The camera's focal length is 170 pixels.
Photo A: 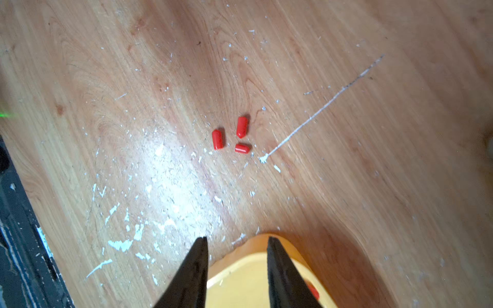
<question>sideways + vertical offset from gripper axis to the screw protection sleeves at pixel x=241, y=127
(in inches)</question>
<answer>0.1 left, then 0.7 up</answer>
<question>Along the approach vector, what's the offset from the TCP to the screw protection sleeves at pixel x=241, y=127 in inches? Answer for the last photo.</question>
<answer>5.5</answer>
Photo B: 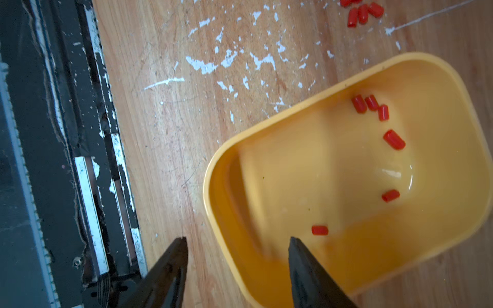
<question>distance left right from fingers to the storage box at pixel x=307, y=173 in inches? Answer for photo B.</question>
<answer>3.1 right</answer>
